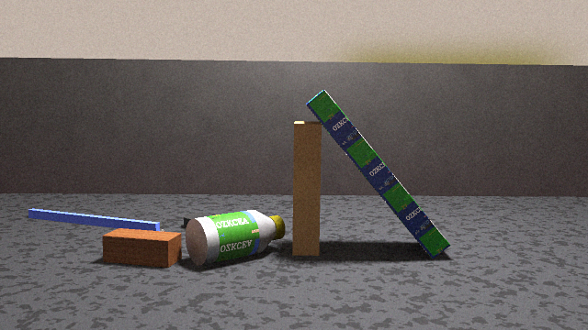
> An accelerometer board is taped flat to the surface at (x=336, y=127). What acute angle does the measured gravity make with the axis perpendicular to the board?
90°
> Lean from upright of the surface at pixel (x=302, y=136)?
0°
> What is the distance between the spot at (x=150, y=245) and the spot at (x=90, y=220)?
22.5 centimeters
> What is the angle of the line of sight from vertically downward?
82°
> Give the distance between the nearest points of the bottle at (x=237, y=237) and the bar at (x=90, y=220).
12.8 centimeters
